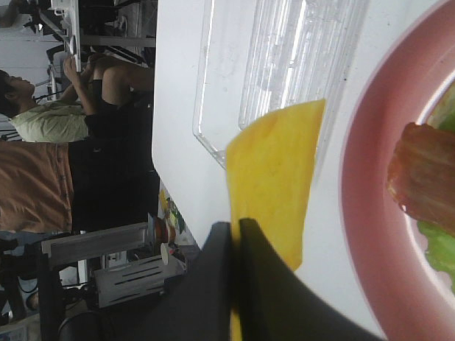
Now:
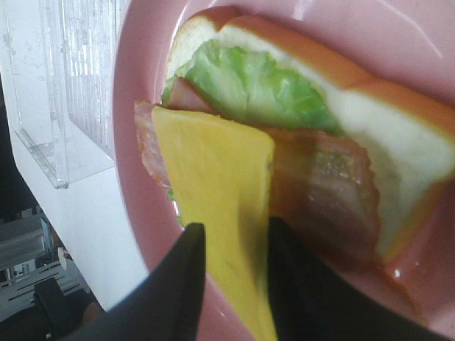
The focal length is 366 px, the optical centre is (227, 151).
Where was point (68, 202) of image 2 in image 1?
[216, 206]
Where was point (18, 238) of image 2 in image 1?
[123, 228]
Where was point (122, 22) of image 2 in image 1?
[398, 41]
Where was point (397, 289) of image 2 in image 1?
out of view
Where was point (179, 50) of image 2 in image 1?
out of view
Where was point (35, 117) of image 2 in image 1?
[210, 123]
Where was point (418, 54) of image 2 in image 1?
out of view
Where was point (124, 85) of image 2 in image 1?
[370, 106]
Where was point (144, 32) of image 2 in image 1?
[416, 53]
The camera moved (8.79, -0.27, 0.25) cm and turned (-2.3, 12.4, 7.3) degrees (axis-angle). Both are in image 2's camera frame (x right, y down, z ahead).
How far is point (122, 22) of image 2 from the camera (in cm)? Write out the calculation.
In image 1: (398, 41)
Lens distortion: small
With the camera's turn undone = (398, 41) rotated by (2.3, -12.4, -7.3) degrees = (296, 18)
Disparity in x = 296 - 122 = 174 px
Pixels from centre = 296 - 227 = 69 px
Depth = (focal length * move right - pixels from centre * move ahead) / disparity = (366 * 8.79 - 69 * 0.25) / 174 = (3217.14 - 17.25) / 174 = 3199.89 / 174 = 18.4 cm
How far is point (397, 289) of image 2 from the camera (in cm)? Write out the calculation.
In image 1: out of view, so can't triangulate
Estimated depth: about 11.1 cm
